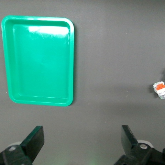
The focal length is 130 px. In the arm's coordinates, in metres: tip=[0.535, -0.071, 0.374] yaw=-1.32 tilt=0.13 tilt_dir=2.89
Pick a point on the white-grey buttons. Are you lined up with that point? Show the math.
White-grey buttons: pixel (159, 88)
Going straight down, the gripper lands at: (94, 80)
Gap right in the picture: about 0.247 m
Gap up in the picture: about -0.031 m
Picture right, in the arm's axes = (cos(yaw), sin(yaw)) = (cos(-1.32), sin(-1.32)) = (0.248, -0.969)
Picture up, in the arm's axes = (-sin(yaw), cos(yaw)) = (0.969, 0.248)
Move = gap right * picture right + gap up * picture up = 0.247 * (0.248, -0.969) + (-0.031) * (0.969, 0.248) = (0.031, -0.247) m
Goal = tip + move = (0.535, -0.071) + (0.031, -0.247) = (0.566, -0.318) m
Distance to move = sqrt(0.031^2 + (-0.247)^2) = 0.249 m
Lined up (within 0.02 m)? 0.249 >= 0.02, so no
